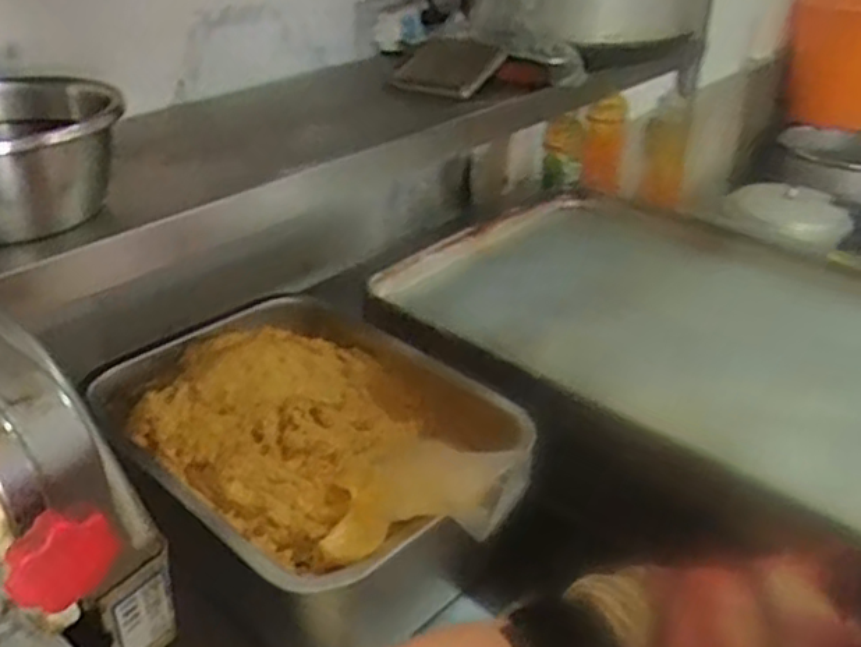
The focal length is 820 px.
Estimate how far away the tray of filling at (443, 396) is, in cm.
69.1
